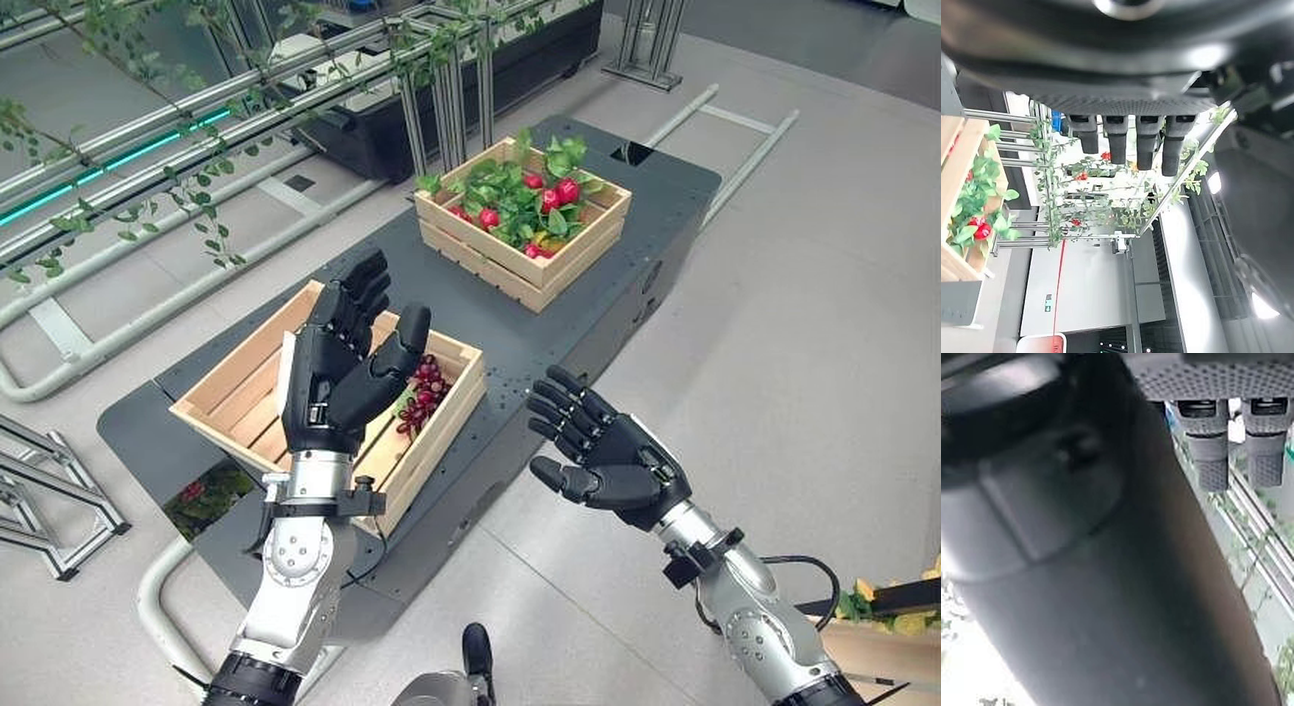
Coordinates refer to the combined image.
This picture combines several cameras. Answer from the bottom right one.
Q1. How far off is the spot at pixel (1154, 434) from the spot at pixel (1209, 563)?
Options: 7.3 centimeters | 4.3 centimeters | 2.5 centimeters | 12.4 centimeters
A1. 2.5 centimeters

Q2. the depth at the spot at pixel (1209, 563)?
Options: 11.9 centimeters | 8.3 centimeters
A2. 8.3 centimeters

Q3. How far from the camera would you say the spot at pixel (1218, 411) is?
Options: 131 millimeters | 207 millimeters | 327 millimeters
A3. 131 millimeters

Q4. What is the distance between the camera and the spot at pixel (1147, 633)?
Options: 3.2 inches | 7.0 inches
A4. 3.2 inches

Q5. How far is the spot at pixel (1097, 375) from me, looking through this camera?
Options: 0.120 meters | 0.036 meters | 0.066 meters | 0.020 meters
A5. 0.066 meters

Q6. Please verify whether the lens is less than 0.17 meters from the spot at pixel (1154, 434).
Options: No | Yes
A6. Yes

